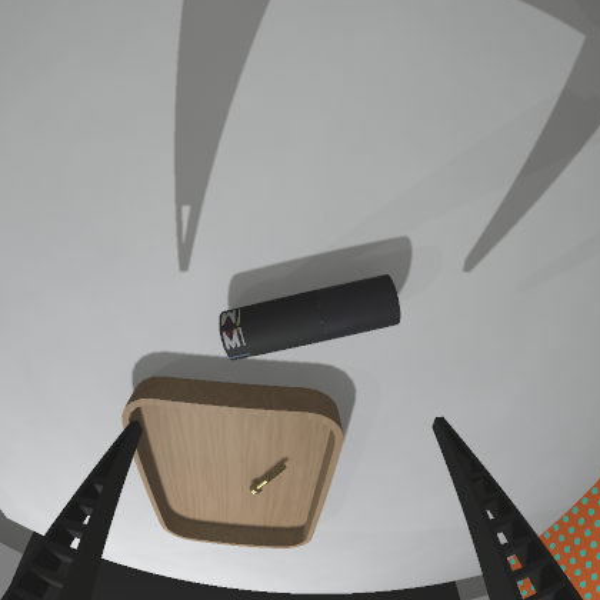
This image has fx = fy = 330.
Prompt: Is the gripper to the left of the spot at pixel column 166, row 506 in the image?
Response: No

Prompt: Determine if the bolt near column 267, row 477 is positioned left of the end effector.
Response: Yes

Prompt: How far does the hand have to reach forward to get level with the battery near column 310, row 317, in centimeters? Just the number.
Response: 3.0

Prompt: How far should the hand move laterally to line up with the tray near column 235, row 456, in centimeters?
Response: 3.0 left

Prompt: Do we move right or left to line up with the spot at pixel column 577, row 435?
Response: right

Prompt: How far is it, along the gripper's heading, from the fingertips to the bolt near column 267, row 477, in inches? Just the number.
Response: 1.5

